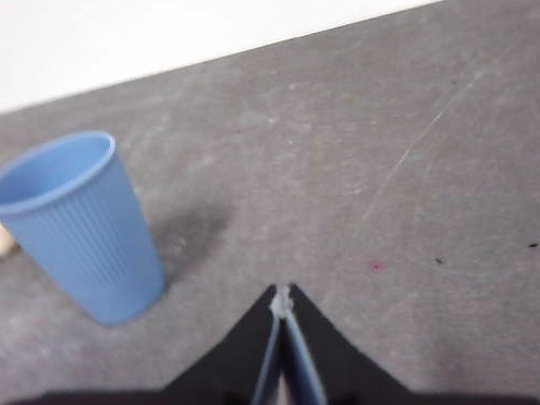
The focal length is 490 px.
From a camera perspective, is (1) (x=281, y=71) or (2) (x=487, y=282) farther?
(1) (x=281, y=71)

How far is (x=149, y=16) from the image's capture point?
0.727 m

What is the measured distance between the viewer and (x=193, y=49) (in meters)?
0.751

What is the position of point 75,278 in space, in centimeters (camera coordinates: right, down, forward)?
(-11.1, 4.3, 28.5)

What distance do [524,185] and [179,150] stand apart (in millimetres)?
337

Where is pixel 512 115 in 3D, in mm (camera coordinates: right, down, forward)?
(193, -69, 387)

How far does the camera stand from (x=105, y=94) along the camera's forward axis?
771 millimetres

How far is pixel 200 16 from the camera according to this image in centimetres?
72.1

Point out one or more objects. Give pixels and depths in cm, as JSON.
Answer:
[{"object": "cup", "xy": [78, 225], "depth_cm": 26.8}]

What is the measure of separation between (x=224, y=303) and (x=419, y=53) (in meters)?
0.378

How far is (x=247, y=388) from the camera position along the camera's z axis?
0.080m

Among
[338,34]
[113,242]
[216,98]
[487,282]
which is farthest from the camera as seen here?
[338,34]

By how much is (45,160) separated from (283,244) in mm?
165

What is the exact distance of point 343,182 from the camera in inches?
15.12

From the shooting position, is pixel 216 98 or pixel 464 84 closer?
pixel 464 84

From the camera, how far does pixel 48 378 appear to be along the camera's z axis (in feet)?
1.006

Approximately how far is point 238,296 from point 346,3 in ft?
1.715

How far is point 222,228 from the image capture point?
0.383m
